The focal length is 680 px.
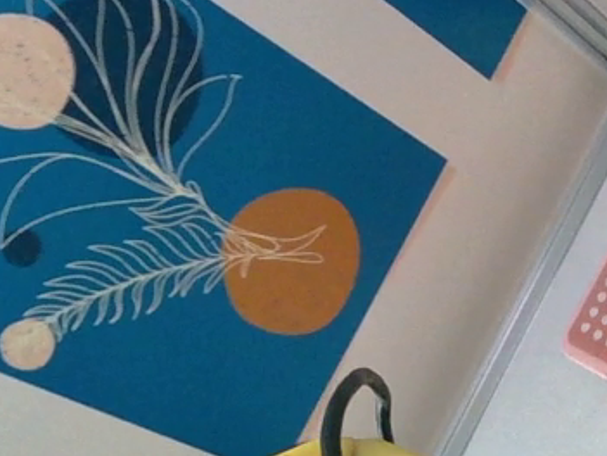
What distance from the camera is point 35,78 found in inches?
24.96

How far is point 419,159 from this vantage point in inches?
30.27

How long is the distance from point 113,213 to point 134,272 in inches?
2.43

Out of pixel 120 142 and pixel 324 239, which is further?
pixel 324 239

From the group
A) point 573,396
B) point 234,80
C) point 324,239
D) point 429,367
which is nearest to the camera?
point 573,396

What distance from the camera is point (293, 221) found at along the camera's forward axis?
2.394ft

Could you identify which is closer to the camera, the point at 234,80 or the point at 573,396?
the point at 573,396

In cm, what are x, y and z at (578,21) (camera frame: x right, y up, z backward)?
(32.9, 24.7, -79.1)

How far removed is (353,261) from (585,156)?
1.098 feet

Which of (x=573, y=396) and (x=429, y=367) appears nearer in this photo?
(x=573, y=396)

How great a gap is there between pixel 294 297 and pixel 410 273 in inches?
5.60

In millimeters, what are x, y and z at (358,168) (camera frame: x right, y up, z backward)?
(61, 66, -747)

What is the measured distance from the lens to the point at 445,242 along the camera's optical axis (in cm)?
79.5

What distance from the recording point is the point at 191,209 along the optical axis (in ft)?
2.276

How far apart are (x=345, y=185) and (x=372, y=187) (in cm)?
3.3

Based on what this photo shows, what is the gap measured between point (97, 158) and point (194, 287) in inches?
6.29

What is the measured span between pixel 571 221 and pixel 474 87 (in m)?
0.191

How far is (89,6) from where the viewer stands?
2.101ft

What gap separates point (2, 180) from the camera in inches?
25.05

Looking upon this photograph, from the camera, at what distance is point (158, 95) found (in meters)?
0.670

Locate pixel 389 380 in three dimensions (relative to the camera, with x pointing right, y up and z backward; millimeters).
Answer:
(102, -180, -795)

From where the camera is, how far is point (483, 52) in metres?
0.777

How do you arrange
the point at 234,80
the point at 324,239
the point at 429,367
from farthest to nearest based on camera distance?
the point at 429,367 → the point at 324,239 → the point at 234,80
